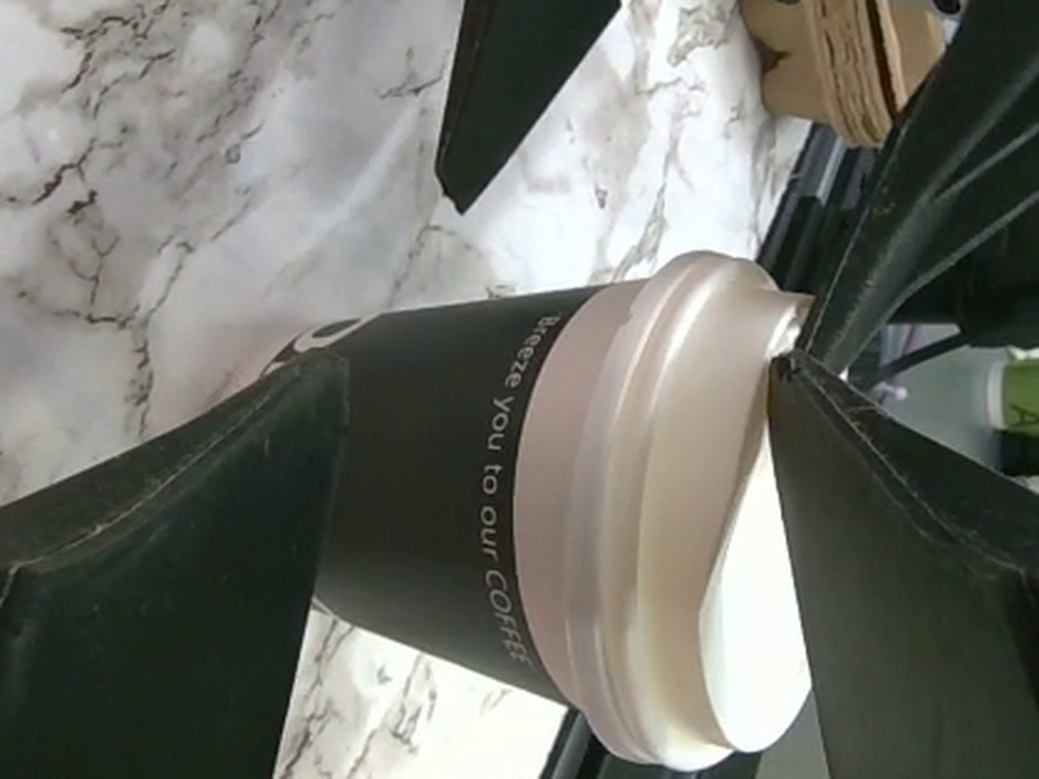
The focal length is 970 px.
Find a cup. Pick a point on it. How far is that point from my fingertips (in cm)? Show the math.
Where the fingertips would meet: at (552, 372), depth ~ 14.9 cm
Cup: at (551, 522), depth ~ 14.6 cm
Forward = object depth - fingertip depth = 14.6 - 14.9 = -0.3 cm
Right of the fingertips ~ 0.0 cm
Down from the fingertips ~ 2.2 cm
Distance = sqrt(forward**2 + right**2 + down**2) = sqrt((-0.3)**2 + 0.0**2 + 2.2**2) = 2.2 cm
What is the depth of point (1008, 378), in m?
0.887
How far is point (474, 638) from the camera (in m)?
0.162
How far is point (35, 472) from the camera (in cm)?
17.9
